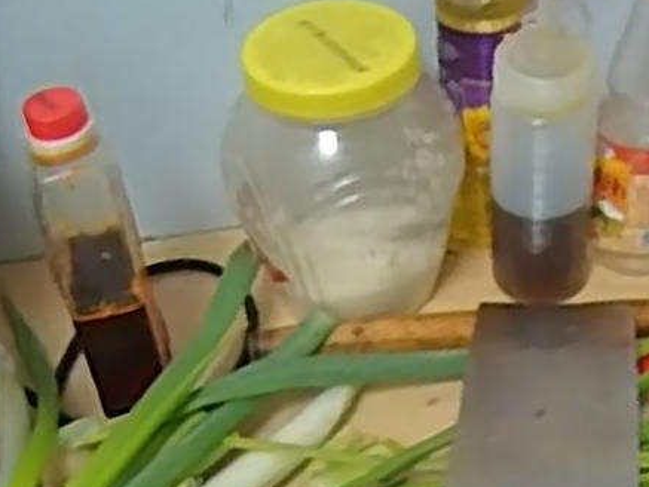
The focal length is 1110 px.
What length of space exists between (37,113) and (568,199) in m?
0.29

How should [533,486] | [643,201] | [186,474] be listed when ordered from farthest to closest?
1. [643,201]
2. [186,474]
3. [533,486]

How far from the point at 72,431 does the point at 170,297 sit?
125mm

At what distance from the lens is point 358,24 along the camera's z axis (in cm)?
58.4

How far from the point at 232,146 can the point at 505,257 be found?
0.18m

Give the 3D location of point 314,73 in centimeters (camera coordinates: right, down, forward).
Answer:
(-0.5, -8.4, 54.8)

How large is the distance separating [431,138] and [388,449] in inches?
6.42

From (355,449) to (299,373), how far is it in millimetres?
52

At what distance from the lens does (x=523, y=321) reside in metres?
0.61

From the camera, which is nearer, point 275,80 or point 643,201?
point 275,80

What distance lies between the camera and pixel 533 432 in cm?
53.8

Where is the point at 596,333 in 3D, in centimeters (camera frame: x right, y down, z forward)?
(14.9, 4.9, 60.3)

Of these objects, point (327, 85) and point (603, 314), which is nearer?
point (327, 85)

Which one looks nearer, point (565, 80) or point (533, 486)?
point (533, 486)

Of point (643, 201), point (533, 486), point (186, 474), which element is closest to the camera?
point (533, 486)

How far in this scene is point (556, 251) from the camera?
0.63 meters

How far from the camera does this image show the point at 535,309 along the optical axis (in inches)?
24.47

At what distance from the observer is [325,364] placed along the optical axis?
0.60 m

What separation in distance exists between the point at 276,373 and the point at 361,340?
0.181 ft

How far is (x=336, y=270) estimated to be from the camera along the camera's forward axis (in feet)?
2.01

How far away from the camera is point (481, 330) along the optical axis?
612 millimetres

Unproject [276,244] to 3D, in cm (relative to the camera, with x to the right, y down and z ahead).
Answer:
(-2.6, 0.0, 60.9)

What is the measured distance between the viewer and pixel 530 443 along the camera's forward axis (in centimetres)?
53.2
